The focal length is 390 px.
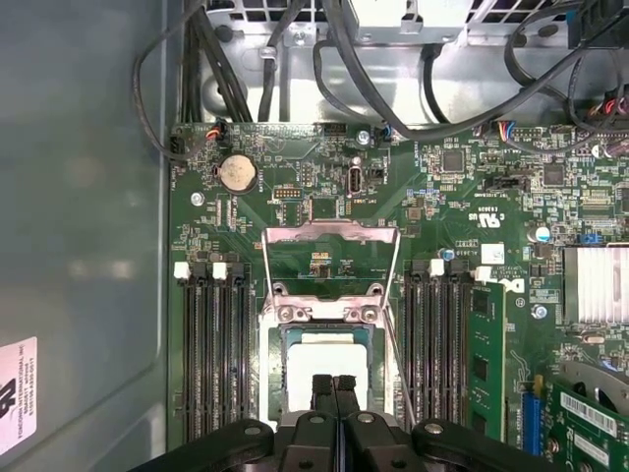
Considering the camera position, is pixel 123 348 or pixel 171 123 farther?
pixel 171 123

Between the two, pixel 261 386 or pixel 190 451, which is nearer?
pixel 190 451

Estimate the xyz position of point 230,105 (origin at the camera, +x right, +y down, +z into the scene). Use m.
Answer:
(-0.049, -0.081, 0.234)

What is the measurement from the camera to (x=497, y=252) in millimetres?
221

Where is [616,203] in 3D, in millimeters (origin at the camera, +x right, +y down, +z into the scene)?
(175, -21, 221)

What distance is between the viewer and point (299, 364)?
0.697ft

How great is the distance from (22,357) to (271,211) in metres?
0.135

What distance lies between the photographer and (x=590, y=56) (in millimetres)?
227

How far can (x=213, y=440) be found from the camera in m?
0.098

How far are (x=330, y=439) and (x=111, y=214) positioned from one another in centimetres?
12.7

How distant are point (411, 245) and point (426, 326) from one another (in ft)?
0.152

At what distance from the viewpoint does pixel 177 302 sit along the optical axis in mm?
220

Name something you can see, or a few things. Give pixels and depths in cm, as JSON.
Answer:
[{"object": "green board", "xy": [306, 162], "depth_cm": 22.3}]

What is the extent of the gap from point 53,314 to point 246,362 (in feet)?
0.369

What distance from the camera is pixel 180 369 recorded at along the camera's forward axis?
0.720 feet

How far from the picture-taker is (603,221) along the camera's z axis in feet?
0.725

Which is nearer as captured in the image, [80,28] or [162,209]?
[80,28]

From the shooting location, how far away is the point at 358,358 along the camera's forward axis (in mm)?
212
